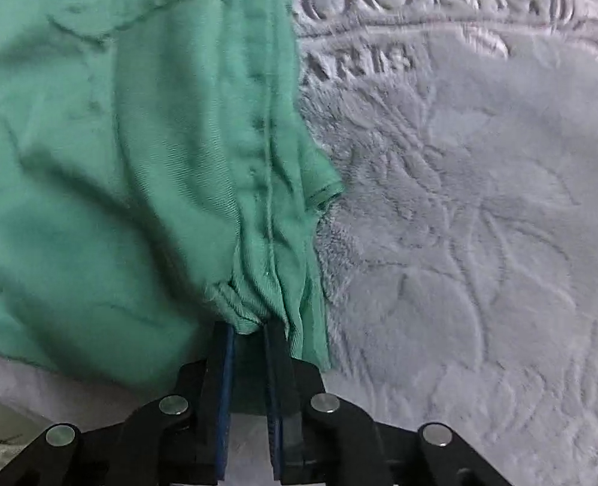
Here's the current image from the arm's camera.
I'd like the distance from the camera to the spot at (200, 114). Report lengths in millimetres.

110 mm.

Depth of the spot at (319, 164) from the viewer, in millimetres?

132 mm.

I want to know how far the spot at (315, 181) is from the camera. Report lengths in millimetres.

131 mm.

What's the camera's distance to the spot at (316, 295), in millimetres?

135 mm.

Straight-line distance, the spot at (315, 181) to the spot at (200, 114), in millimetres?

47 mm.

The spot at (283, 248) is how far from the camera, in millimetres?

126 mm.

